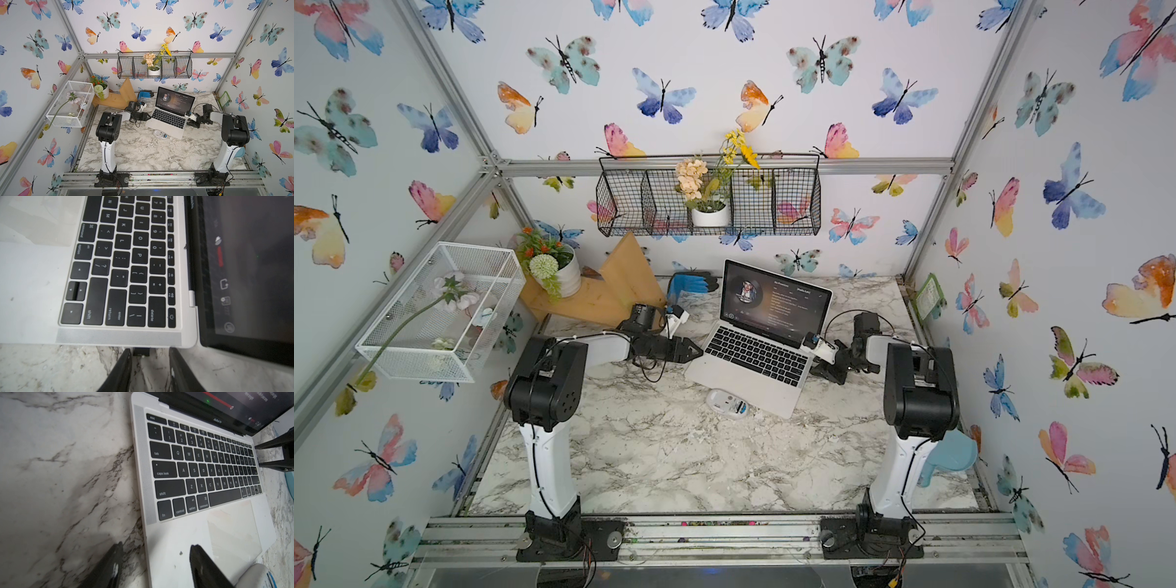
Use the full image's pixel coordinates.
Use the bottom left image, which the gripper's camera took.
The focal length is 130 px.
15 mm forward along the gripper axis — would that still leave it short of the white mouse at (x=255, y=575)?
A: No
B: Yes
B
If I wanted my jaws lined up with the white mouse at (x=255, y=575), how far would I slide sideways?
A: 133 mm to the right
B: 133 mm to the left
A
on the wrist cam picture how far up or down is the white mouse at (x=255, y=575) from where the fingers aim
A: 95 mm up
B: 95 mm down
B
